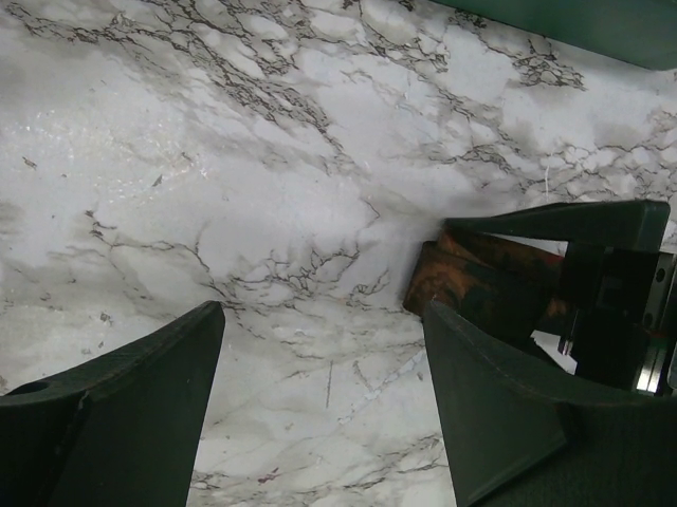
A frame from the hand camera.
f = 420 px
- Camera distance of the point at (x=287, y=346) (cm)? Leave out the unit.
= 25.0
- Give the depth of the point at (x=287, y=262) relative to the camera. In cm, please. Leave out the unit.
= 24.3
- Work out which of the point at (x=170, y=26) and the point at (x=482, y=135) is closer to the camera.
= point at (x=170, y=26)
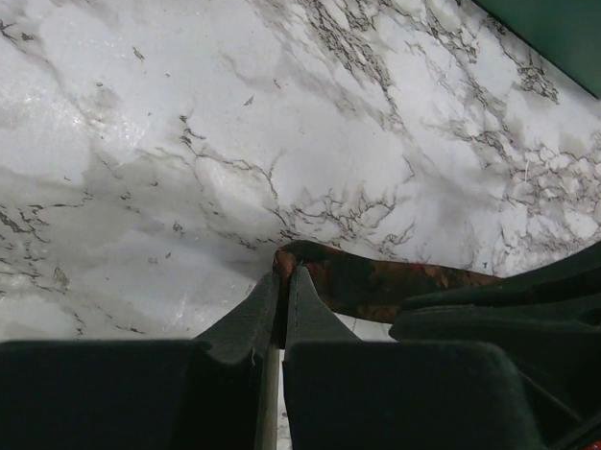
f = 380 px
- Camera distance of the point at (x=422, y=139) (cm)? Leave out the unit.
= 26.3
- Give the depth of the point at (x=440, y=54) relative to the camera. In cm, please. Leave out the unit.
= 26.2
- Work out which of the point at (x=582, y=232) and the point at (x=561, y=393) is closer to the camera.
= point at (x=561, y=393)
